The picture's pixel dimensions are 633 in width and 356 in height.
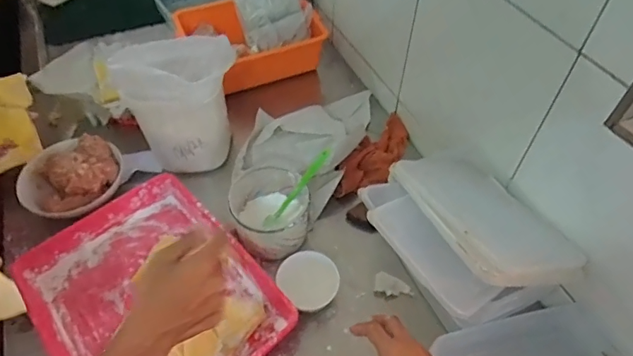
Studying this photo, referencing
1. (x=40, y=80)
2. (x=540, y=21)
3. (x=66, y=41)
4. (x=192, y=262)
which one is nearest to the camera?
(x=192, y=262)

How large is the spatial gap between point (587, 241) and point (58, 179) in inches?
30.97

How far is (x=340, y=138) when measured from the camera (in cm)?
82.5

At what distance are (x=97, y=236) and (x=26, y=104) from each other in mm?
278

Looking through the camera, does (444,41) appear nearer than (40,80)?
Yes

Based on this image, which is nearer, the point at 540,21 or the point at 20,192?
the point at 540,21

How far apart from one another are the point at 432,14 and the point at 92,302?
689mm

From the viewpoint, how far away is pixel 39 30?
1.102 meters

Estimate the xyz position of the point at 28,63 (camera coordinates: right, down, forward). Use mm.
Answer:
(-668, -265, 1047)

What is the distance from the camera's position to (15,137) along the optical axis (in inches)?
31.21

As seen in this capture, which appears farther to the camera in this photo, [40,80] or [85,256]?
[40,80]

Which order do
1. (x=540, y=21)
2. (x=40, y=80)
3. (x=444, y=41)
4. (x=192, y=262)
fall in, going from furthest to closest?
(x=40, y=80) > (x=444, y=41) > (x=540, y=21) > (x=192, y=262)

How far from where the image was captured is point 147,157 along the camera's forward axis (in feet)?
2.785

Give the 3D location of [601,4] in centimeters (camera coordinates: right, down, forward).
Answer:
(29.0, -17.7, 46.0)

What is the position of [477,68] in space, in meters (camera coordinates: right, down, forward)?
(0.232, -0.157, 0.650)

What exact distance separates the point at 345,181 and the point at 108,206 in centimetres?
40.1

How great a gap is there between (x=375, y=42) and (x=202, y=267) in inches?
23.84

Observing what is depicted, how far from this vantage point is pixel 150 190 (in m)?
0.773

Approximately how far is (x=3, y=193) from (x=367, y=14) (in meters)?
0.753

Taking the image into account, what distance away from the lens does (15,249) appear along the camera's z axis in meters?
0.739

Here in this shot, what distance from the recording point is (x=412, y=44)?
78.5 centimetres

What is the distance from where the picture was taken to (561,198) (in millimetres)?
595

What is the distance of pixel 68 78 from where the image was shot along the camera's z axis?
93.0 cm
